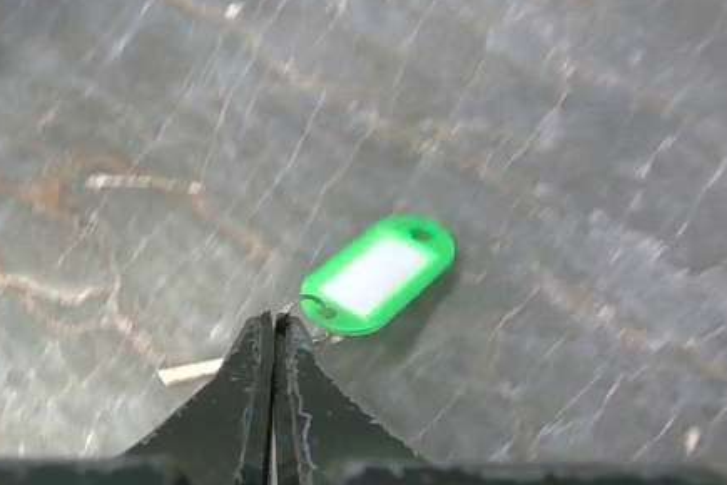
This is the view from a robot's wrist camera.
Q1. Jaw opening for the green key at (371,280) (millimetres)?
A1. 20 millimetres

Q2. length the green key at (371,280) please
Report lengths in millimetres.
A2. 41 millimetres

